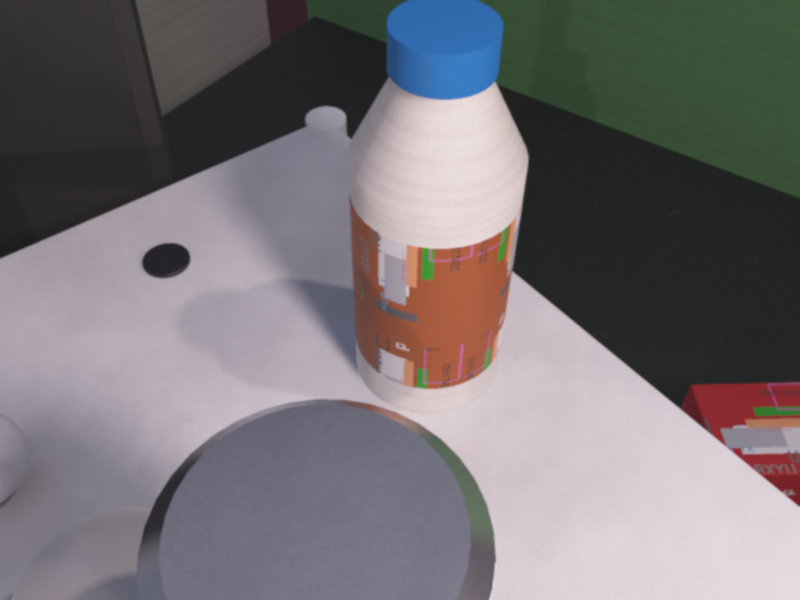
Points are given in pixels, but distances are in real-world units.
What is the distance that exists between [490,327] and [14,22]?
0.242 m

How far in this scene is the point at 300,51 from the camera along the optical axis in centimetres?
107.3

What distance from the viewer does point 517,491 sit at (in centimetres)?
28.1

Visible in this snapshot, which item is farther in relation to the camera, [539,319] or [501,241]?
[539,319]

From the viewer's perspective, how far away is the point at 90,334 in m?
0.325

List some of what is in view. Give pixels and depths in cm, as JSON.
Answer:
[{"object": "coin", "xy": [166, 260], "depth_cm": 35.0}]

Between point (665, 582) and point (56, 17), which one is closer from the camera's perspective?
point (665, 582)

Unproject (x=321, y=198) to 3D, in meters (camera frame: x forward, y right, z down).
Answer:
(0.380, -0.035, -0.045)

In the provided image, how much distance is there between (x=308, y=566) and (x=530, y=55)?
92.5 cm

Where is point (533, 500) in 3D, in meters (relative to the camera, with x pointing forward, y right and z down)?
(0.279, 0.044, 0.065)

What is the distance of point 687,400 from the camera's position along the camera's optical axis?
53.1 centimetres

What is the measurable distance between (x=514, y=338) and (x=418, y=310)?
0.246 ft

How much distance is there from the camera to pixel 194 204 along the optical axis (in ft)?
1.235

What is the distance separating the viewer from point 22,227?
442 millimetres

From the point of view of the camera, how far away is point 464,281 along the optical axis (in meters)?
0.254

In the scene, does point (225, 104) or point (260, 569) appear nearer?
point (260, 569)

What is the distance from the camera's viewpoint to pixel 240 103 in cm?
99.5
